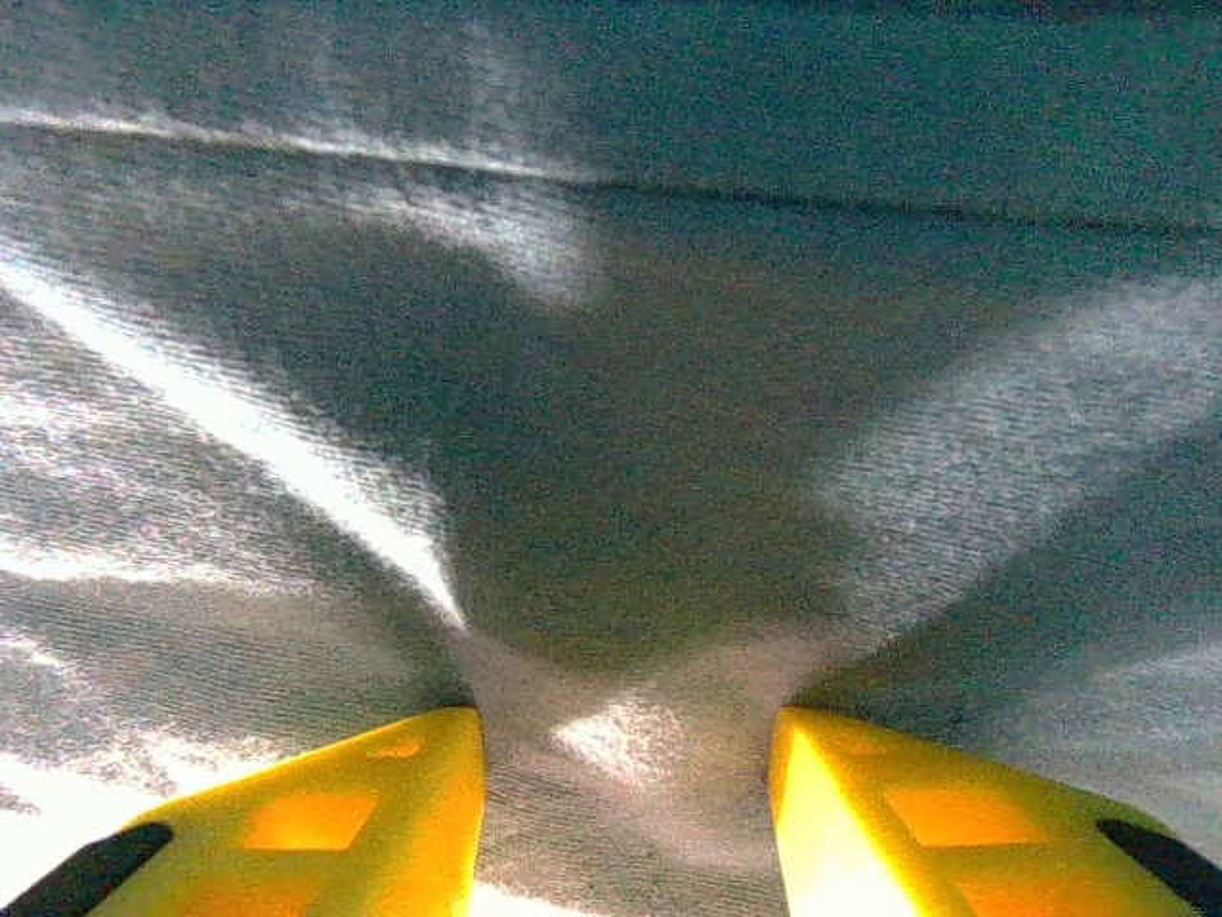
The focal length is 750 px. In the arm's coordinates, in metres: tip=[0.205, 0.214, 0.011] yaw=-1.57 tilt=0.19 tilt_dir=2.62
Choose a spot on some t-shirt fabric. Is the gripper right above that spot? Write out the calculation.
T-shirt fabric: pixel (632, 747)
Going straight down, the gripper lands at: (626, 728)
Offset right in the image ~ 0.001 m
Offset up in the image ~ -0.004 m
Image right, in the arm's axes = (cos(yaw), sin(yaw)) = (cos(-1.57), sin(-1.57)) = (0.001, -1.000)
Image up, in the arm's axes = (-sin(yaw), cos(yaw)) = (1.000, 0.001)
Move = offset right * image right + offset up * image up = 0.001 * (0.001, -1.000) + (-0.004) * (1.000, 0.001) = (-0.004, -0.001) m
Target = tip + move = (0.205, 0.214) + (-0.004, -0.001) = (0.201, 0.213) m
Length of the move = sqrt((-0.004)**2 + (-0.001)**2) = 0.004 m
Lined up (within 0.02 m)? 0.004 < 0.02, so yes
